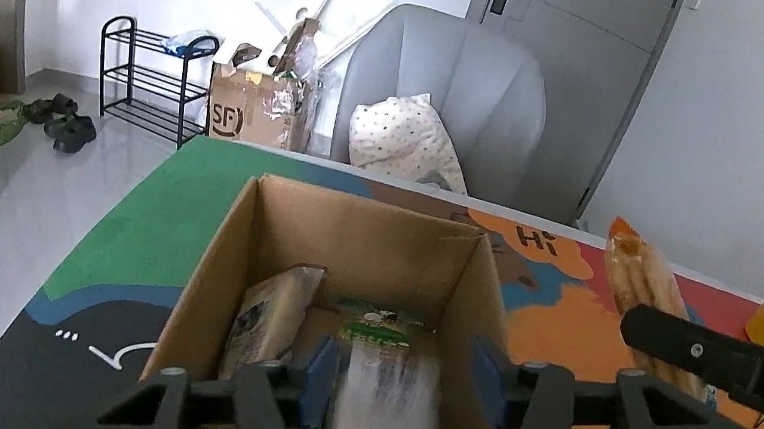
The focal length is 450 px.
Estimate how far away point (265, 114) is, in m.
1.680
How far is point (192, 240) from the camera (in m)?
0.350
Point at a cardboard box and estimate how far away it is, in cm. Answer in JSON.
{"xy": [386, 255], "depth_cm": 29.6}
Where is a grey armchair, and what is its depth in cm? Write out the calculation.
Position in the image: (483, 80)
Endpoints: (345, 74), (543, 127)
Size in pixels = √((543 - 345)² + (127 - 74)²) = 205 px
Physical size ≈ 46.2 cm
Depth = focal length · physical size / size in pixels = 450 · 46.2 / 205 = 101.4 cm
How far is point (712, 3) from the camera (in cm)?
125.2
